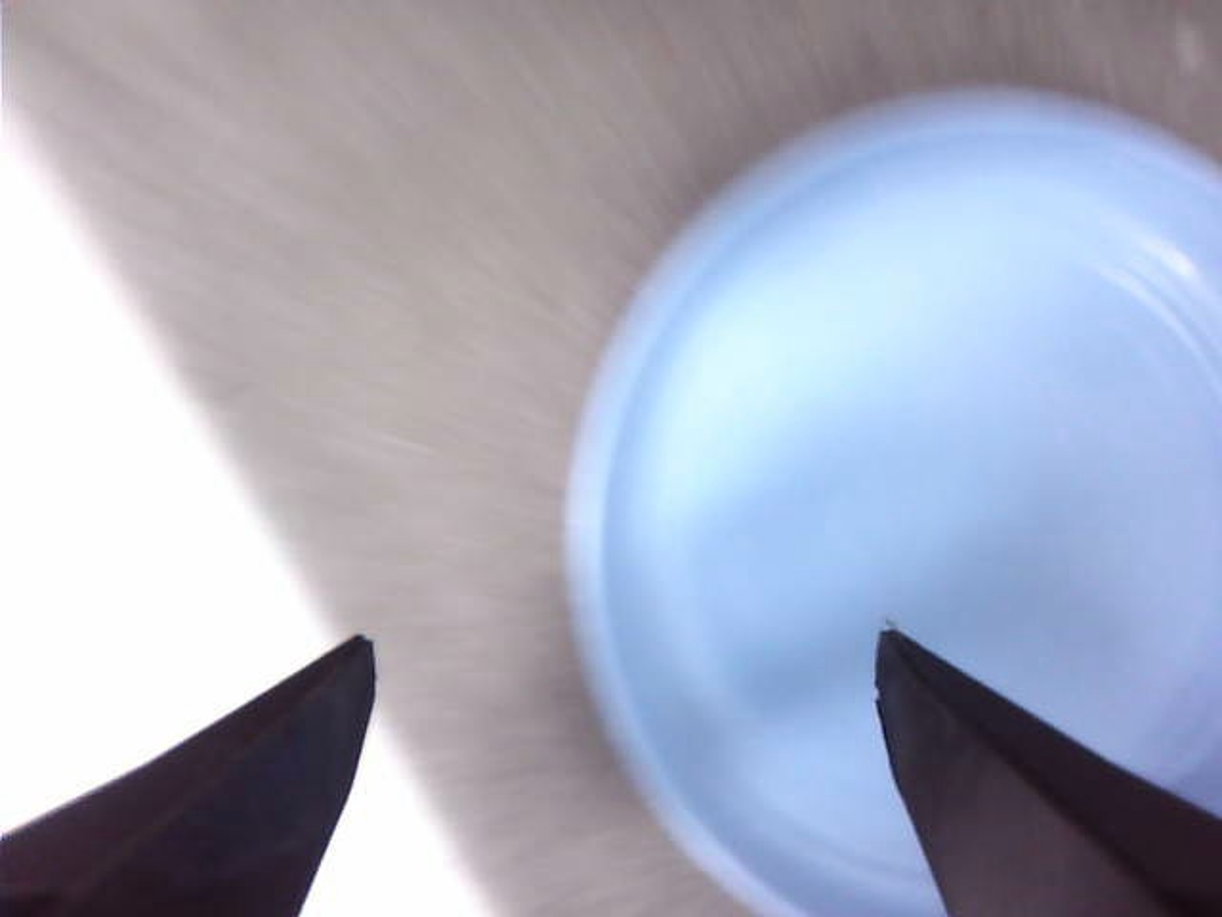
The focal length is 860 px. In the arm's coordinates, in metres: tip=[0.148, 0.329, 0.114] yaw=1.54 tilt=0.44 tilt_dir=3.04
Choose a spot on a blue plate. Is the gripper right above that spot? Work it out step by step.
Blue plate: at (905, 392)
Going straight down, the gripper lands at: (617, 608)
Offset right in the image ~ 0.070 m
Offset up in the image ~ 0.052 m
Image right, in the arm's axes = (cos(yaw), sin(yaw)) = (cos(1.54), sin(1.54)) = (0.031, 1.000)
Image up, in the arm's axes = (-sin(yaw), cos(yaw)) = (-1.000, 0.031)
Move = offset right * image right + offset up * image up = 0.070 * (0.031, 1.000) + 0.052 * (-1.000, 0.031) = (-0.050, 0.072) m
Target = tip + move = (0.148, 0.329) + (-0.050, 0.072) = (0.098, 0.401) m
Length of the move = sqrt((-0.050)**2 + 0.072**2) = 0.088 m
Lined up (within 0.02 m)? 0.088 >= 0.02, so no
